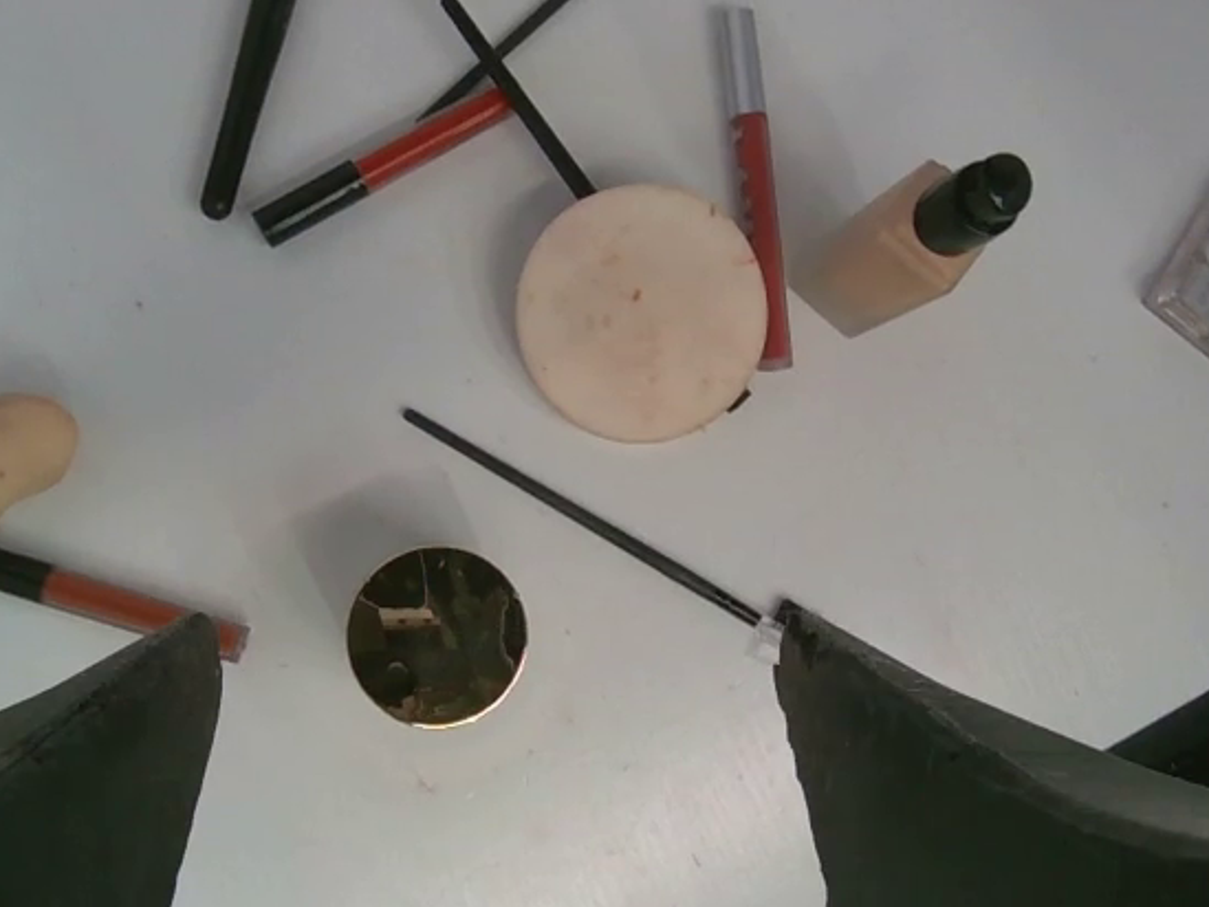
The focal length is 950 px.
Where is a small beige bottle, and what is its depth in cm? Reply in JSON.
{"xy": [901, 254], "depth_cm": 29.1}
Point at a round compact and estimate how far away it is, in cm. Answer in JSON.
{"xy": [641, 298], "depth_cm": 32.4}
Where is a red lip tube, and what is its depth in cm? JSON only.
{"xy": [368, 172], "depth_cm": 32.0}
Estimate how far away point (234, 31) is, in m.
0.329
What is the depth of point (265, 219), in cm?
31.6
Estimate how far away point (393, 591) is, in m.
0.284
